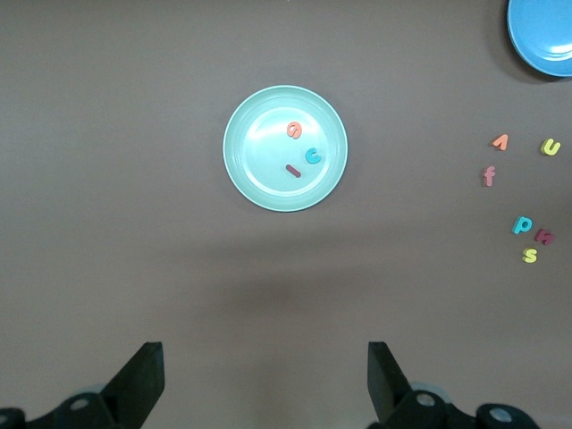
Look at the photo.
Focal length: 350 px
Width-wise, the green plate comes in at 0.197 metres.
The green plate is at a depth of 0.573 metres.
